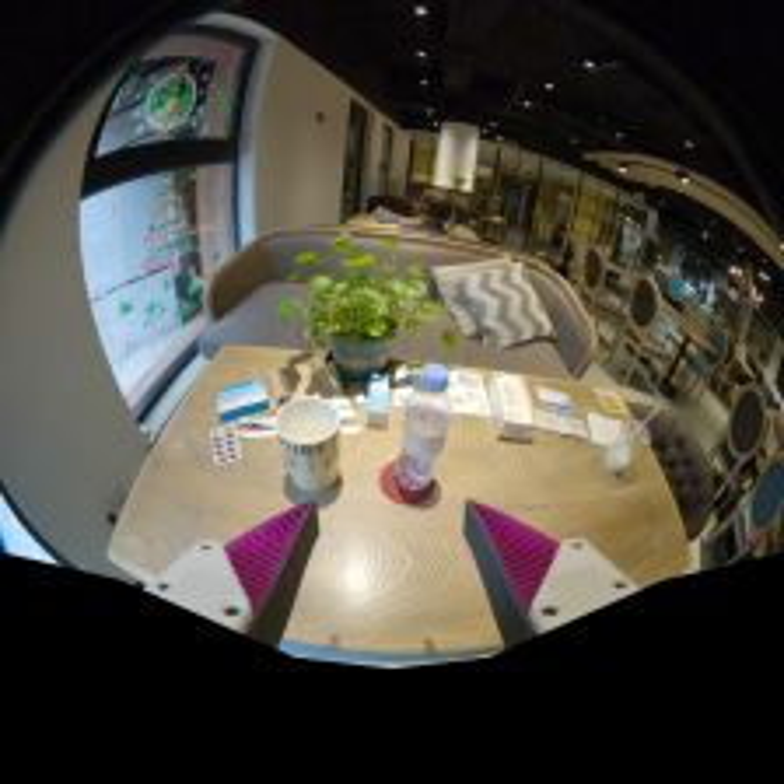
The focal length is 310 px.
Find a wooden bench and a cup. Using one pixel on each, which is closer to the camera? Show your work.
Wooden bench: at (211, 491), depth: about 41.5 cm
Cup: at (309, 446), depth: about 36.6 cm
Depths: 36.6 < 41.5
Answer: cup
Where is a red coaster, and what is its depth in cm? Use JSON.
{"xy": [411, 488], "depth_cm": 46.4}
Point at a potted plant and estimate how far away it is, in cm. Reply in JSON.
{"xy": [358, 309], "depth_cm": 56.2}
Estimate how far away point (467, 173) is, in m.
3.954
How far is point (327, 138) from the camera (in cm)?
207.4
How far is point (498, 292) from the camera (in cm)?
130.7
